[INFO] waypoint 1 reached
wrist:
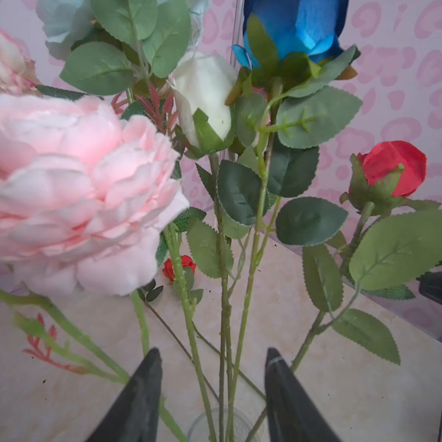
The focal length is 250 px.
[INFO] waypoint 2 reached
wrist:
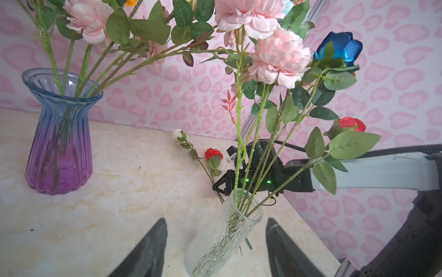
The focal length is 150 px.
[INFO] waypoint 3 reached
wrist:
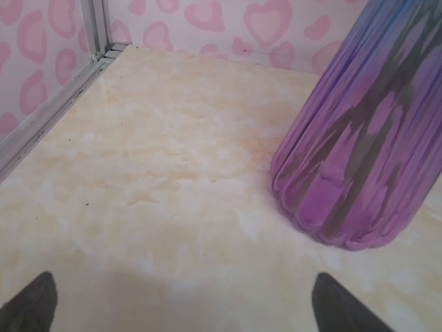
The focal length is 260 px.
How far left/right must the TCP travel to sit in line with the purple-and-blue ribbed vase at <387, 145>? 126 millimeters right
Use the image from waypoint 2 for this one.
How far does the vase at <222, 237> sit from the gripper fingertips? Approx. 219 millimeters
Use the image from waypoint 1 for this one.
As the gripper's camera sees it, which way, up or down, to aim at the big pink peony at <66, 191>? Up
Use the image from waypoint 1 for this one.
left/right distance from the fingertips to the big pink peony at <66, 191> 37 millimeters left
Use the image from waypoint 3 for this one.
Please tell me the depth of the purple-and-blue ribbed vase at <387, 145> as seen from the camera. Approx. 160 millimeters
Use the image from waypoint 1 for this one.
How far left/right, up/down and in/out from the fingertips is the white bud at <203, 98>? 3 millimeters left, then 82 millimeters up, then 106 millimeters forward
